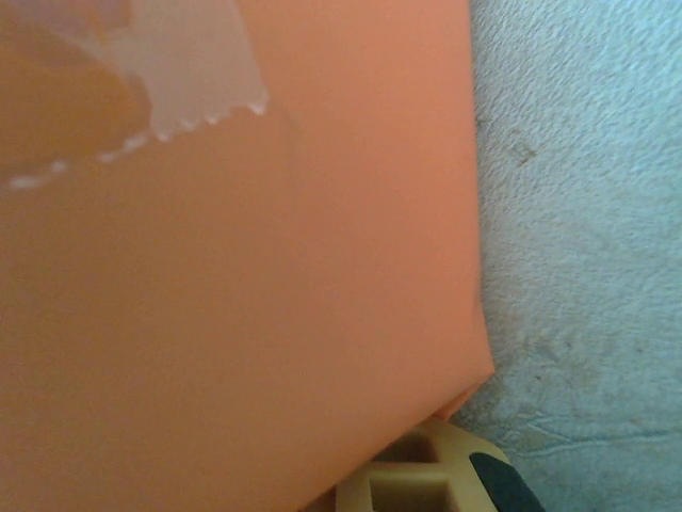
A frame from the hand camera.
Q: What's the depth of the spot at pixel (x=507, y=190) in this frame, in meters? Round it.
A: 0.06
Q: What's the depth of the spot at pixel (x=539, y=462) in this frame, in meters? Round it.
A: 0.07
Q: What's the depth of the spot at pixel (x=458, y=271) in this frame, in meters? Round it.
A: 0.06
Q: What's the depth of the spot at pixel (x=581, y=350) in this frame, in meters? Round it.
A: 0.06
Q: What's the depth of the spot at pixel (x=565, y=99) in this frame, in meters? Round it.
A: 0.06
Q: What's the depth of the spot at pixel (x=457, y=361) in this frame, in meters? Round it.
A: 0.06
